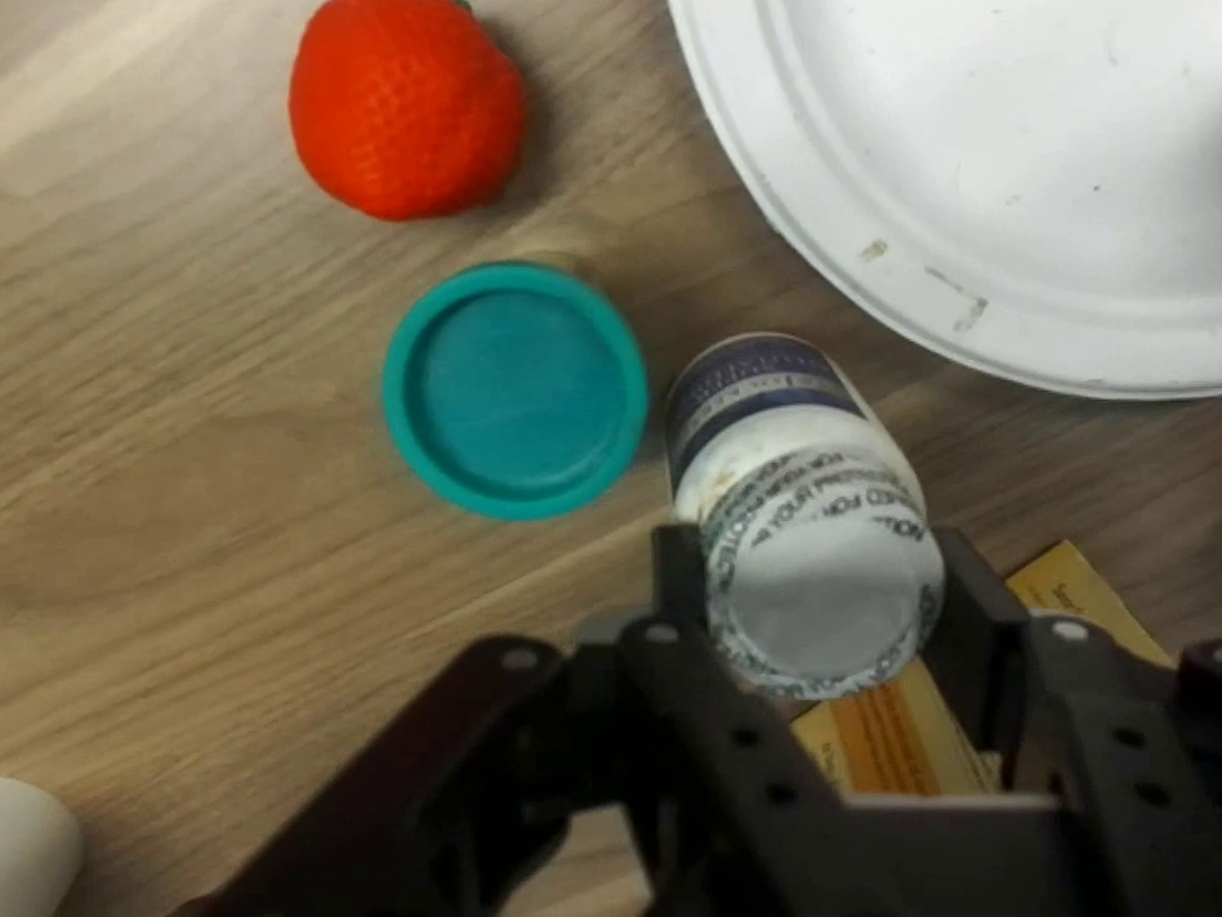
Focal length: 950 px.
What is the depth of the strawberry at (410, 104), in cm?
17.9
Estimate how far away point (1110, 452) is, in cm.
23.8
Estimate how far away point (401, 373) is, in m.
0.179
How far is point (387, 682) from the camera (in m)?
0.273
